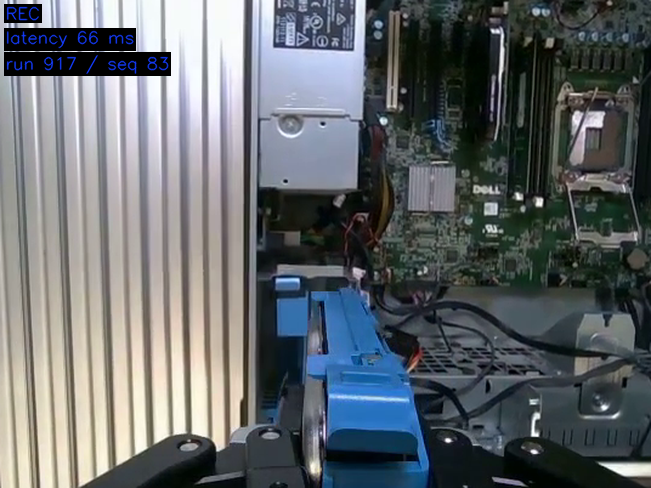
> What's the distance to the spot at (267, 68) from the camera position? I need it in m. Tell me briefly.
Close to 0.298m.
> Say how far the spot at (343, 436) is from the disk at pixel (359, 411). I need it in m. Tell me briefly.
It's about 0.006m.
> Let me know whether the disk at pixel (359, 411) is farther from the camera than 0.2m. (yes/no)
no
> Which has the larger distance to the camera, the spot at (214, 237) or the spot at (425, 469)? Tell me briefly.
The spot at (214, 237), it's more distant.
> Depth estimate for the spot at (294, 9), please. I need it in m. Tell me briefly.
0.296m.
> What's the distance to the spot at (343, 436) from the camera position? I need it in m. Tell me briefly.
0.090m or so.
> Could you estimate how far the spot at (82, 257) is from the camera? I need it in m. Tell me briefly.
Somewhere near 0.469m.
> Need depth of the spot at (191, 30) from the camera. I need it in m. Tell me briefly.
Somewhere near 0.457m.
